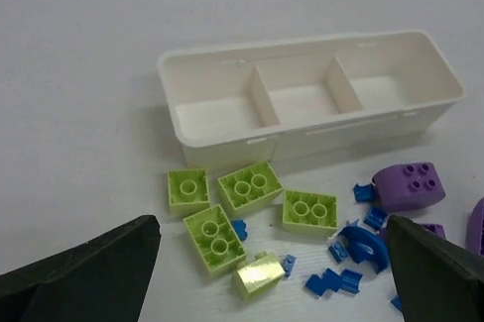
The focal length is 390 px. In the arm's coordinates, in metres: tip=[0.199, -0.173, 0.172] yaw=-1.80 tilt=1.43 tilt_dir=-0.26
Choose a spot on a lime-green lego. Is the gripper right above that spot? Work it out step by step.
Lime-green lego: at (308, 213)
Spot straight below the gripper: (238, 316)
Error right in the image ≈ 0.052 m
Error up in the image ≈ 0.082 m
Image right, in the arm's axes = (cos(yaw), sin(yaw)) = (cos(-1.80), sin(-1.80)) = (-0.227, -0.974)
Image up, in the arm's axes = (-sin(yaw), cos(yaw)) = (0.974, -0.227)
Move = error right × image right + error up × image up = 0.052 × (-0.227, -0.974) + 0.082 × (0.974, -0.227) = (0.068, -0.069) m
Target = tip + move = (0.199, -0.173) + (0.068, -0.069) = (0.267, -0.242) m
Distance to move = √(0.068² + (-0.069)²) = 0.097 m
Lined up (within 0.02 m)? 0.097 ≥ 0.02, so no
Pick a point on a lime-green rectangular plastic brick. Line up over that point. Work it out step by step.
Lime-green rectangular plastic brick: at (216, 241)
Spot straight below the gripper: (238, 316)
Error right in the image ≈ -0.022 m
Error up in the image ≈ 0.050 m
Image right, in the arm's axes = (cos(yaw), sin(yaw)) = (cos(-1.80), sin(-1.80)) = (-0.227, -0.974)
Image up, in the arm's axes = (-sin(yaw), cos(yaw)) = (0.974, -0.227)
Move = error right × image right + error up × image up = -0.022 × (-0.227, -0.974) + 0.050 × (0.974, -0.227) = (0.054, 0.010) m
Target = tip + move = (0.199, -0.173) + (0.054, 0.010) = (0.253, -0.163) m
Distance to move = √(0.054² + 0.010²) = 0.055 m
Lined up before moving (within 0.02 m)? 0.055 ≥ 0.02, so no
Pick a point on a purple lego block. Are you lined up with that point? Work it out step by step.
Purple lego block: at (408, 186)
Spot straight below the gripper: (238, 316)
Error right in the image ≈ 0.136 m
Error up in the image ≈ 0.106 m
Image right, in the arm's axes = (cos(yaw), sin(yaw)) = (cos(-1.80), sin(-1.80)) = (-0.227, -0.974)
Image up, in the arm's axes = (-sin(yaw), cos(yaw)) = (0.974, -0.227)
Move = error right × image right + error up × image up = 0.136 × (-0.227, -0.974) + 0.106 × (0.974, -0.227) = (0.072, -0.157) m
Target = tip + move = (0.199, -0.173) + (0.072, -0.157) = (0.271, -0.330) m
Distance to move = √(0.072² + (-0.157)²) = 0.173 m
Lined up (within 0.02 m)? 0.173 ≥ 0.02, so no
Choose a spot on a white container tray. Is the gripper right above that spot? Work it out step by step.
White container tray: at (252, 102)
Spot straight below the gripper: (238, 316)
Error right in the image ≈ -0.001 m
Error up in the image ≈ 0.204 m
Image right, in the arm's axes = (cos(yaw), sin(yaw)) = (cos(-1.80), sin(-1.80)) = (-0.227, -0.974)
Image up, in the arm's axes = (-sin(yaw), cos(yaw)) = (0.974, -0.227)
Move = error right × image right + error up × image up = -0.001 × (-0.227, -0.974) + 0.204 × (0.974, -0.227) = (0.199, -0.045) m
Target = tip + move = (0.199, -0.173) + (0.199, -0.045) = (0.398, -0.218) m
Distance to move = √(0.199² + (-0.045)²) = 0.204 m
Lined up (within 0.02 m)? 0.204 ≥ 0.02, so no
